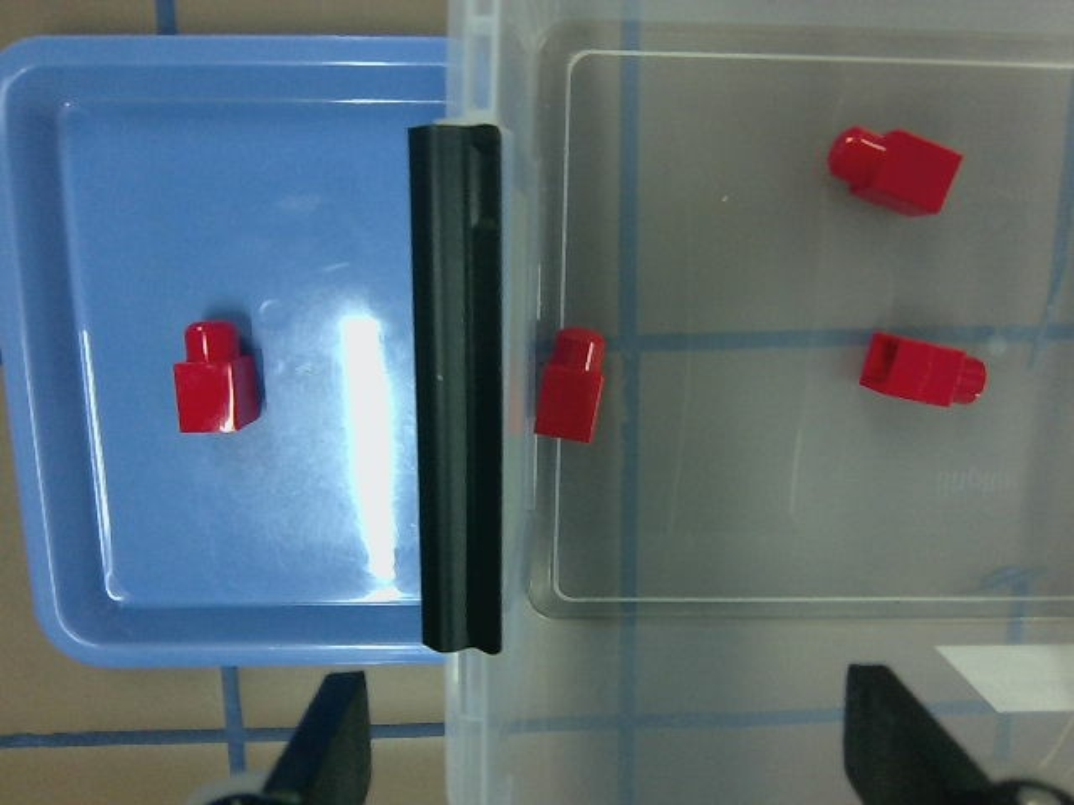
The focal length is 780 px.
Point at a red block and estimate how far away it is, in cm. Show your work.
Pixel: (213, 378)
Edges: (211, 321), (220, 431)
Size in the image = sqrt((220 - 211)^2 + (431 - 321)^2) = 110 px
True size ≈ 5.8 cm
Distance = focal length * true size / size in the image = 780 * 5.8 / 110 = 41.1 cm
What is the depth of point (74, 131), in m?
0.403
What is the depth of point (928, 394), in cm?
40.3
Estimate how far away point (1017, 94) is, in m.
0.411
